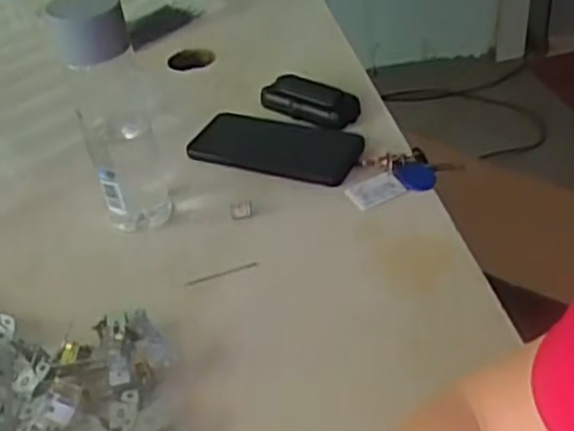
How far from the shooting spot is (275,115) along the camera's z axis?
2.531ft

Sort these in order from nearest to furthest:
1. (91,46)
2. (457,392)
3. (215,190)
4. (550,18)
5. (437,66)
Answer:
(457,392)
(91,46)
(215,190)
(550,18)
(437,66)

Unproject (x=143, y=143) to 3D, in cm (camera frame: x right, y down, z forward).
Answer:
(-12.3, -6.2, 62.9)

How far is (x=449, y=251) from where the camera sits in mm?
591

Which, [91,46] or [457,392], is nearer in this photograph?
[457,392]

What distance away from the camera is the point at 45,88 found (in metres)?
0.893

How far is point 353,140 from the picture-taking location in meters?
0.722

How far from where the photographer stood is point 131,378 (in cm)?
51.1

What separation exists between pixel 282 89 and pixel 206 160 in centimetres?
13.2

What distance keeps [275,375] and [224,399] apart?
0.039m

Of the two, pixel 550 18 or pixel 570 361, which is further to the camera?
pixel 550 18

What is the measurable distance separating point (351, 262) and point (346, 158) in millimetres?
177

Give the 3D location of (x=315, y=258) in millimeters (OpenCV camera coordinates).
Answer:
(23, 35, 585)

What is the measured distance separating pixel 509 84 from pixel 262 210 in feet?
6.783

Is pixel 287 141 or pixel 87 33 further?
pixel 287 141

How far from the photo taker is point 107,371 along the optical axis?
49.4 centimetres

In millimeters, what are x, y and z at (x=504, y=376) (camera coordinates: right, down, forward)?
(113, 83, 376)

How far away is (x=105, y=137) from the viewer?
23.85 inches

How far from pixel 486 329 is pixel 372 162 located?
21.9 centimetres

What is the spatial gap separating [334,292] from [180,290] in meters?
0.126

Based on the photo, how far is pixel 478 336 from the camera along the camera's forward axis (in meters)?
0.528

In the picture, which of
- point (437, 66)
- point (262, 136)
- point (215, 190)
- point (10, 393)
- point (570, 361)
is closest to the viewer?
point (570, 361)

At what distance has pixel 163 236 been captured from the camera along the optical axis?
0.645 metres
